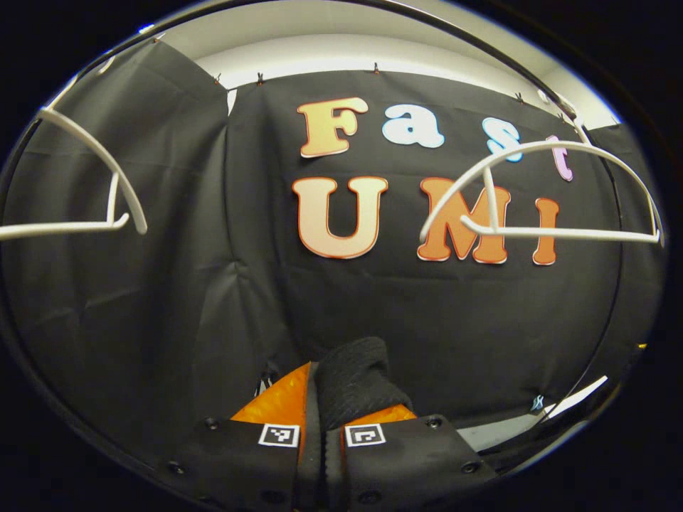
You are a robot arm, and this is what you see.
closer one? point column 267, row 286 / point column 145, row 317 point column 145, row 317
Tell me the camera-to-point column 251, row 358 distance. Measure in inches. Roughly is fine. 33 inches
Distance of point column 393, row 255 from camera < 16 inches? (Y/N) N
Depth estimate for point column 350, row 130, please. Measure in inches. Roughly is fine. 30 inches
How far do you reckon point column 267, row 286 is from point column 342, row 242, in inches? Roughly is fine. 15 inches
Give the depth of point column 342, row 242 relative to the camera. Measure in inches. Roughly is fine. 32 inches
